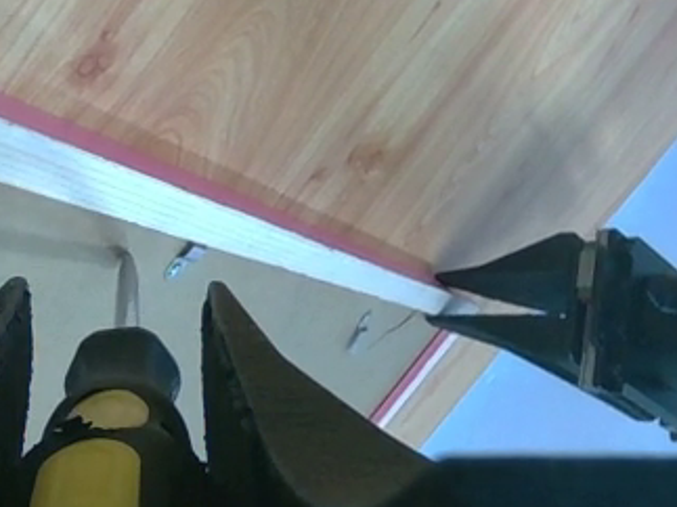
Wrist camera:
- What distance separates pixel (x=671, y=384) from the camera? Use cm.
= 46.6
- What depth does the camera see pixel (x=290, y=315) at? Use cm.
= 39.3
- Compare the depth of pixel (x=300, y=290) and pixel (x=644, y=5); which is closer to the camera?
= pixel (x=300, y=290)
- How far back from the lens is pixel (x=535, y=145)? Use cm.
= 51.9
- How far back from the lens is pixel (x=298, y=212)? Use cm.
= 36.1
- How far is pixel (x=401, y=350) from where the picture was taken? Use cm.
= 53.3
